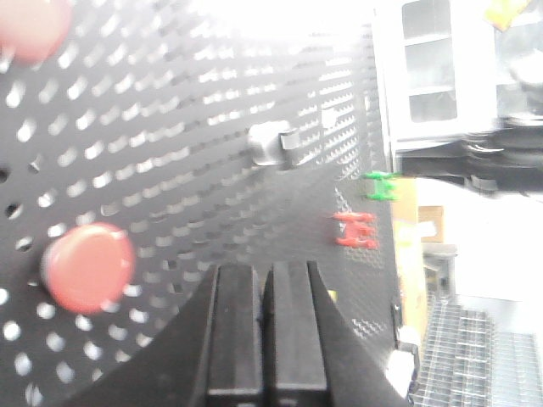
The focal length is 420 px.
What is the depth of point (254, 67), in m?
0.34
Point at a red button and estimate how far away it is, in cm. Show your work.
Position in the image: (89, 267)
Opposite edges: (66, 234), (116, 301)
Span in pixels = √((116 - 66)² + (301 - 234)²) = 84 px
Actual span ≈ 3.9 cm
Depth = focal length × actual span / span in pixels = 420 × 3.9 / 84 = 19.5 cm
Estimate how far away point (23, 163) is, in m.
0.18
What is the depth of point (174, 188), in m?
0.26
